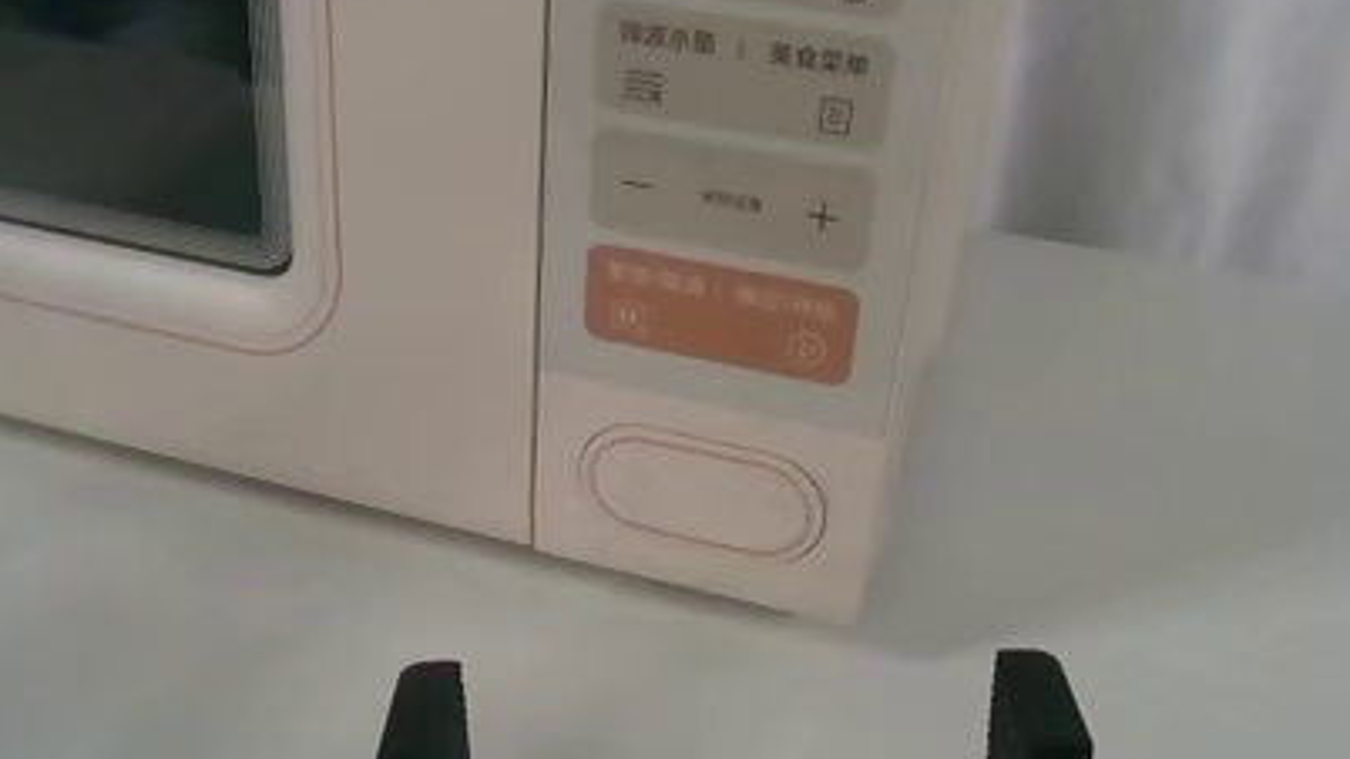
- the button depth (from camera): 30 cm
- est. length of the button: 6 cm
